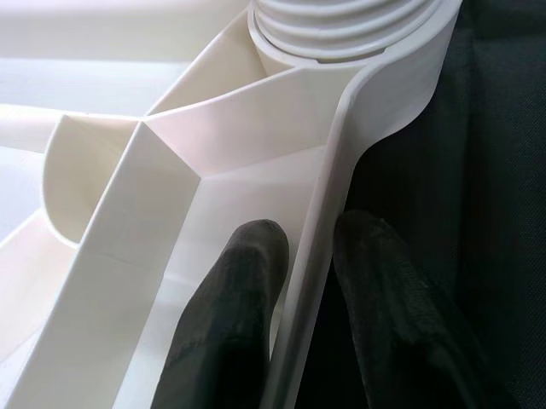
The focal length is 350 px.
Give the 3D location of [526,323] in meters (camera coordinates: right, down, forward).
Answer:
(0.067, 0.033, 0.096)

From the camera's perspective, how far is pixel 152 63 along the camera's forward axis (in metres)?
0.18

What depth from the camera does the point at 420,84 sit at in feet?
0.37

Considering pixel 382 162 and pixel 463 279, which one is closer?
pixel 463 279

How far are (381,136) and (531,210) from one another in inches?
2.08

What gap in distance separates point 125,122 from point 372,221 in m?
0.09

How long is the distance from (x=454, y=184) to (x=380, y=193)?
0.02 metres

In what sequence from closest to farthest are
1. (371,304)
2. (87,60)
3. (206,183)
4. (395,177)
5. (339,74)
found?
(371,304) → (339,74) → (395,177) → (206,183) → (87,60)

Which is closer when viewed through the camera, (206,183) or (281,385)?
(281,385)

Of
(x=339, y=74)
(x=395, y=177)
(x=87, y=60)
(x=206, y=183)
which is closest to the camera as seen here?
(x=339, y=74)

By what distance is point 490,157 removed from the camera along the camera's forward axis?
0.395ft

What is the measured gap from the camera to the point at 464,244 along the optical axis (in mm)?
109

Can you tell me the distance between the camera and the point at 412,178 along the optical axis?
0.12 metres

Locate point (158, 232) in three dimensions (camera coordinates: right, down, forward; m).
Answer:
(-0.046, 0.012, 0.133)

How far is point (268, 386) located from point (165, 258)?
8.4 cm

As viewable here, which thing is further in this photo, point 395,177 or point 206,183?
point 206,183

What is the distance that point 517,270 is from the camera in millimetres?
102

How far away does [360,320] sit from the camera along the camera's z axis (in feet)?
0.22

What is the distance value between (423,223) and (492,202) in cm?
2.3

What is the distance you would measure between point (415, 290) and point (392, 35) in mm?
69

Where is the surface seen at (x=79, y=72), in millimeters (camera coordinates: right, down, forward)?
(-113, -73, 197)

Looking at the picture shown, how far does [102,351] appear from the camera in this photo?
11.5 centimetres

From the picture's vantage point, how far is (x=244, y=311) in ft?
0.20
